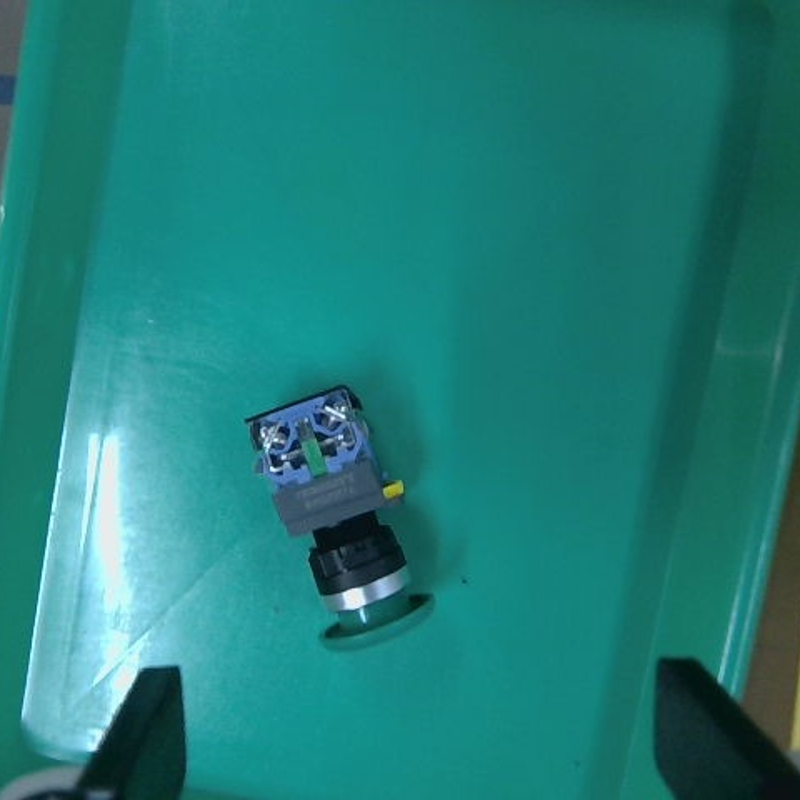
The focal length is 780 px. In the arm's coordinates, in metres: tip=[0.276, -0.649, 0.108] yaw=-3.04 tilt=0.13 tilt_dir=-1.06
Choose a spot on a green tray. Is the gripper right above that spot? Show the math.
Green tray: at (540, 224)
Where the gripper would land: (410, 590)
Error right in the image ≈ 0.045 m
Error up in the image ≈ 0.116 m
Image right, in the arm's axes = (cos(yaw), sin(yaw)) = (cos(-3.04), sin(-3.04)) = (-0.995, -0.101)
Image up, in the arm's axes = (-sin(yaw), cos(yaw)) = (0.101, -0.995)
Move = error right * image right + error up * image up = 0.045 * (-0.995, -0.101) + 0.116 * (0.101, -0.995) = (-0.033, -0.120) m
Target = tip + move = (0.276, -0.649) + (-0.033, -0.120) = (0.243, -0.769) m
Distance to move = sqrt((-0.033)^2 + (-0.120)^2) = 0.124 m
Lined up (within 0.02 m)? 0.124 >= 0.02, so no
